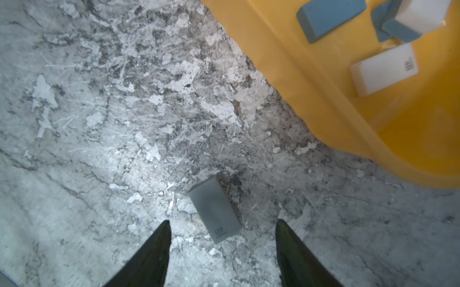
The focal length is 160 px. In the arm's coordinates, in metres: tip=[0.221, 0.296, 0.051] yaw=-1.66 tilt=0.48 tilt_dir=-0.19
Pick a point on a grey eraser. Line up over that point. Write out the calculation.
Grey eraser: pixel (215, 209)
Spot straight below the gripper: (223, 210)
Error right in the picture ≈ -0.006 m
Error up in the picture ≈ 0.001 m
Picture right, in the arm's axes = (cos(yaw), sin(yaw)) = (cos(-1.66), sin(-1.66)) = (-0.089, -0.996)
Picture up, in the arm's axes = (-sin(yaw), cos(yaw)) = (0.996, -0.089)
Move = error right × picture right + error up × picture up = -0.006 × (-0.089, -0.996) + 0.001 × (0.996, -0.089) = (0.002, 0.006) m
Goal = tip + move = (0.221, 0.296) + (0.002, 0.006) = (0.223, 0.302) m
Distance to move = √(0.002² + 0.006²) = 0.006 m
Lined up to begin with (within 0.02 m)? 0.006 < 0.02, so yes
